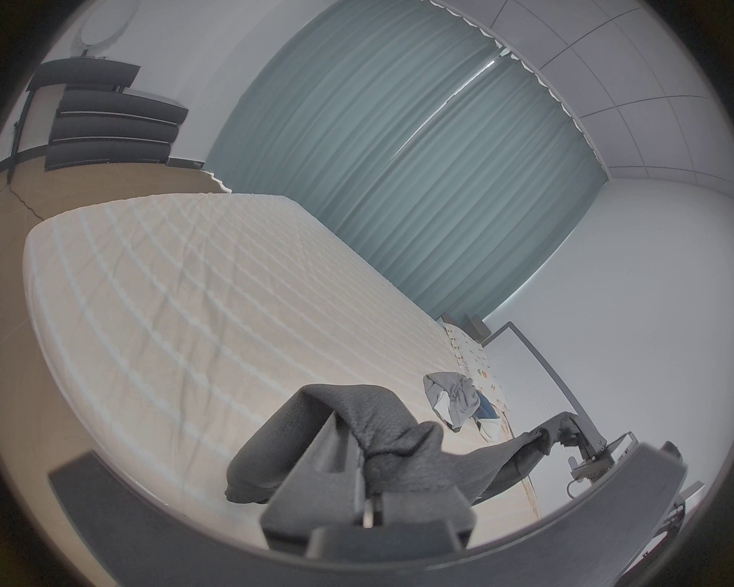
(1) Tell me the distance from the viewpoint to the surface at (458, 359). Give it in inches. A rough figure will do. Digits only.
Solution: 47
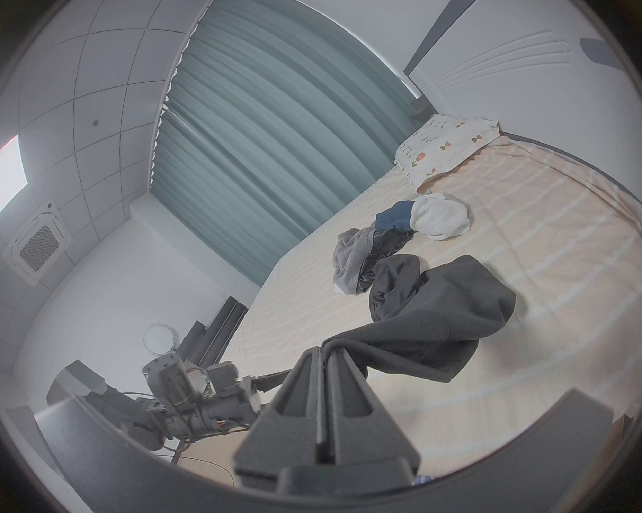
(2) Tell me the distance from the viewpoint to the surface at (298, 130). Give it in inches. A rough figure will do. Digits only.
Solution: 55
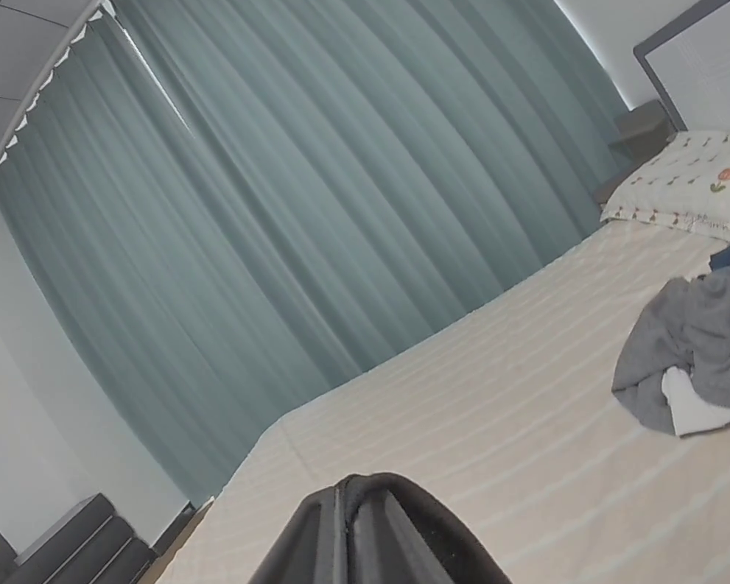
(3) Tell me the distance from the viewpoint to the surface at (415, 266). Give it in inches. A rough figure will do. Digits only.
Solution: 65
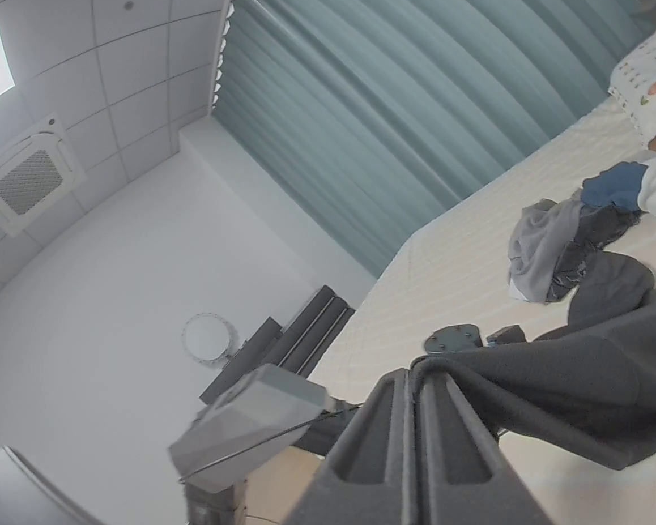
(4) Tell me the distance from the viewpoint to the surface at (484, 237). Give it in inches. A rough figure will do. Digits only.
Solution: 38
